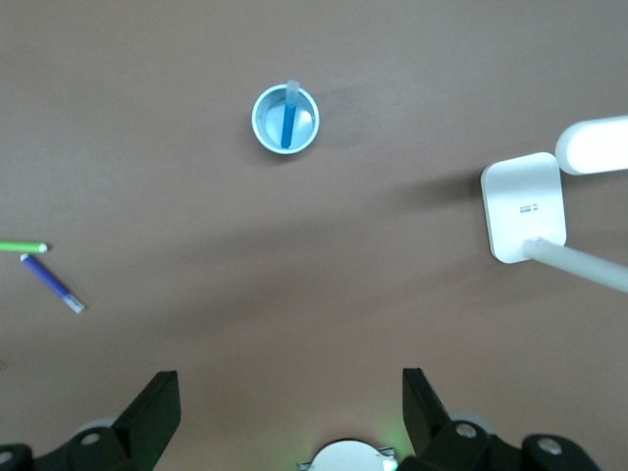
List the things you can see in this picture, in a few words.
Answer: Cup, markers, white lamp, black gripper fingers, round white object
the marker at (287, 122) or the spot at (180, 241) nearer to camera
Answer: marker at (287, 122)
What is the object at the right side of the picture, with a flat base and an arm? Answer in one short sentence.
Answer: It looks like a white desk lamp.
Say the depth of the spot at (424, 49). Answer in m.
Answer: 0.573
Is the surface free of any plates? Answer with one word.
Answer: Yes
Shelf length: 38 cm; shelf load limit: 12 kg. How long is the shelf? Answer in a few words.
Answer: 38 cm
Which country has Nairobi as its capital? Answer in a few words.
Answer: Kenya
